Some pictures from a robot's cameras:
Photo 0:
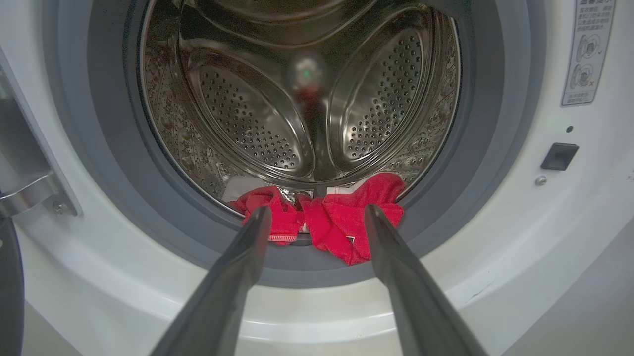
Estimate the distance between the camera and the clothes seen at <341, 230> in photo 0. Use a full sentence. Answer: The clothes seen at <341, 230> in photo 0 has a depth from the camera of 25.9 cm.
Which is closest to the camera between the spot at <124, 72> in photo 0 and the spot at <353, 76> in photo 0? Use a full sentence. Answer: Weighing the spot at <124, 72> in photo 0 against the spot at <353, 76> in photo 0 for camera distance, the nearer is the spot at <124, 72> in photo 0.
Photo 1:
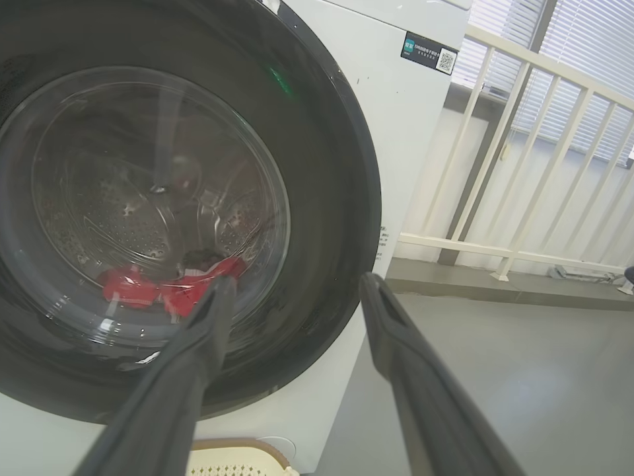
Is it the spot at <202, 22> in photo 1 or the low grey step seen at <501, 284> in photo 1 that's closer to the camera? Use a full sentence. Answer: Between the spot at <202, 22> in photo 1 and the low grey step seen at <501, 284> in photo 1, the one closer to the camera is the spot at <202, 22> in photo 1.
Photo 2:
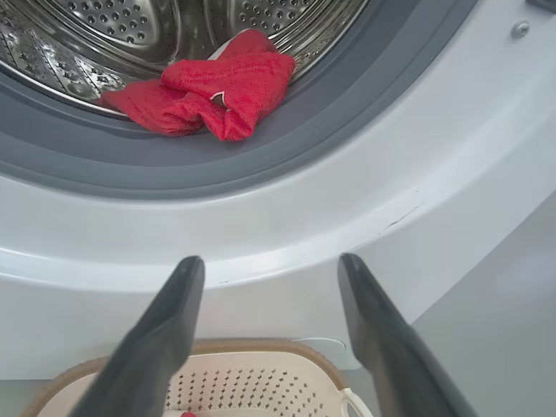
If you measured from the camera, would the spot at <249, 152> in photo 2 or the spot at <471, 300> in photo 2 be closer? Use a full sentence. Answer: Weighing the spot at <249, 152> in photo 2 against the spot at <471, 300> in photo 2 for camera distance, the nearer is the spot at <249, 152> in photo 2.
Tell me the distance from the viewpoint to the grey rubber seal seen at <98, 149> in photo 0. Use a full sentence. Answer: The distance between the camera and the grey rubber seal seen at <98, 149> in photo 0 comes out to 16.4 cm.
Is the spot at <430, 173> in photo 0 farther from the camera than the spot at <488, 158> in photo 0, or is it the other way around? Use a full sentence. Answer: Seen from the camera, of the spot at <430, 173> in photo 0 and the spot at <488, 158> in photo 0 the further one is the spot at <430, 173> in photo 0.
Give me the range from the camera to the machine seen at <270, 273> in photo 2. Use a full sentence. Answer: Relative to the camera, the machine seen at <270, 273> in photo 2 sits at a depth of 26.5 cm.
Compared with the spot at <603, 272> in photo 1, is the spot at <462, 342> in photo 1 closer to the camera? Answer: Yes
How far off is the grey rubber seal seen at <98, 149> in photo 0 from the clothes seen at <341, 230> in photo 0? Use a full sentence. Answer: The 3D distance between the clothes seen at <341, 230> in photo 0 and the grey rubber seal seen at <98, 149> in photo 0 comes to 21.9 cm.
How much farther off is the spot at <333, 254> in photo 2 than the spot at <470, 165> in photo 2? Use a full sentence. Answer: The front-to-back separation from the spot at <470, 165> in photo 2 back to the spot at <333, 254> in photo 2 is 4.1 cm.
